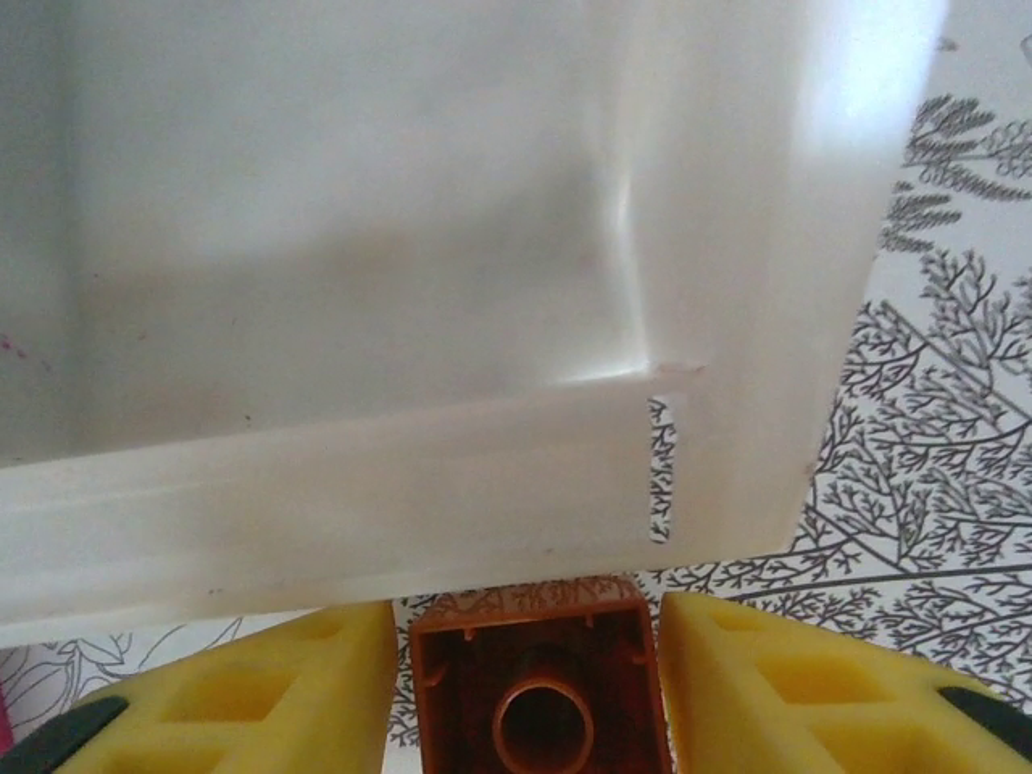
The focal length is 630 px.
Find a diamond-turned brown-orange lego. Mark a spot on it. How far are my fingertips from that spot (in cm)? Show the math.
Where the fingertips would meet: at (528, 626), depth: about 9.3 cm
Diamond-turned brown-orange lego: at (536, 676), depth: about 7.9 cm
Forward = object depth - fingertip depth = 7.9 - 9.3 = -1.4 cm
Right of the fingertips: about 0.1 cm
Down from the fingertips: about 0.1 cm
Total distance = sqrt(forward^2 + right^2 + down^2) = sqrt((-1.4)^2 + 0.1^2 + 0.1^2) = 1.4 cm
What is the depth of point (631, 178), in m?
0.108
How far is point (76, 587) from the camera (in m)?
0.074
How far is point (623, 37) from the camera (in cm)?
11.2
